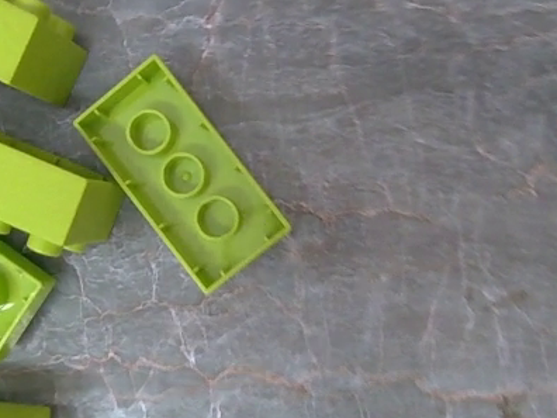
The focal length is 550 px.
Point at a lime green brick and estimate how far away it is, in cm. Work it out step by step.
Position in the image: (146, 128)
Edges: (114, 89), (250, 262)
Apparent size = √((250 - 114)² + (262 - 89)²) = 220 px
Actual size ≈ 6.4 cm
Distance = focal length · actual size / apparent size = 550 · 6.4 / 220 = 16.0 cm
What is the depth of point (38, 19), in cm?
14.2
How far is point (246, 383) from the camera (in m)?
0.174
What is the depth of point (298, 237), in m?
0.171
